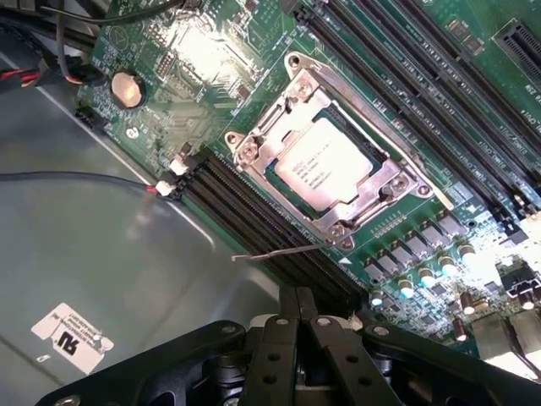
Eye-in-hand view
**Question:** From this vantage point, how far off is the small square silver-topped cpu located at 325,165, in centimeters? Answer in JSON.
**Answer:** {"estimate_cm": 18.0}

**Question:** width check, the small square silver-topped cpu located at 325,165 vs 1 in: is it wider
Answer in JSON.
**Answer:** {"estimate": true}

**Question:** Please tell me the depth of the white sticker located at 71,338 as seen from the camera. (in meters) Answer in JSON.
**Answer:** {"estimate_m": 0.144}

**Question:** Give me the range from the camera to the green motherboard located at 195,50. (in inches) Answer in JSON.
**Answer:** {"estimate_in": 7.1}

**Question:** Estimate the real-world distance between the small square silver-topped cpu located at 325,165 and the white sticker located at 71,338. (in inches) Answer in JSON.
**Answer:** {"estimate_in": 5.8}

